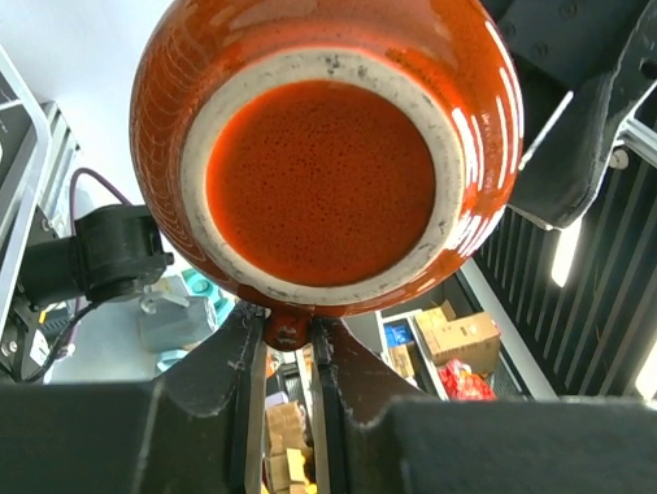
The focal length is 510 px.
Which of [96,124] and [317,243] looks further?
[96,124]

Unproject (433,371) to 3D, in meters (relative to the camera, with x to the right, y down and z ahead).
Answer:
(0.800, 0.953, 3.974)

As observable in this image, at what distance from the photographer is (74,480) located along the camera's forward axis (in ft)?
0.098

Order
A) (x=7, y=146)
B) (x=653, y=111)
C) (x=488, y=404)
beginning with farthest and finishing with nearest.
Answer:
(x=653, y=111)
(x=7, y=146)
(x=488, y=404)

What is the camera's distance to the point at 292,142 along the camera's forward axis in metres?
0.089

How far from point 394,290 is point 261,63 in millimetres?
52

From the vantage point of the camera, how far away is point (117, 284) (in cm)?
46.1

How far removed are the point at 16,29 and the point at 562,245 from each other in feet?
11.615

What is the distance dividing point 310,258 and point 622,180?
10.394 feet

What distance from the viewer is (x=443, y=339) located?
408.8 cm

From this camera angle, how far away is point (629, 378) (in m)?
3.190

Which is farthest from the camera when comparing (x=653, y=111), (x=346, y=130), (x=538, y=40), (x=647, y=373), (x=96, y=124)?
(x=647, y=373)

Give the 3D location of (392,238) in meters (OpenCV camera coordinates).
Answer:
(0.012, -0.002, 0.098)

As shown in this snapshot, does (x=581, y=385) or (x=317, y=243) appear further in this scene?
(x=581, y=385)

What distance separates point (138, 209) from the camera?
1.545 ft

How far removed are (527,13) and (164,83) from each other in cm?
16.3

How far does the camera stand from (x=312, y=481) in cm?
341.3

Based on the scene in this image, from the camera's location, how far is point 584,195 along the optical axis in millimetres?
151

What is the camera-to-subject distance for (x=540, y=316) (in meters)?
4.029

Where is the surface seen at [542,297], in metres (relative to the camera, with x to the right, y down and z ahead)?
(1.617, 0.377, 3.941)

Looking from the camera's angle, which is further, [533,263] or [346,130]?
[533,263]

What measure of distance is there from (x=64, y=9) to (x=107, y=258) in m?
0.372

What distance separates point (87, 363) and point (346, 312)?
580 millimetres
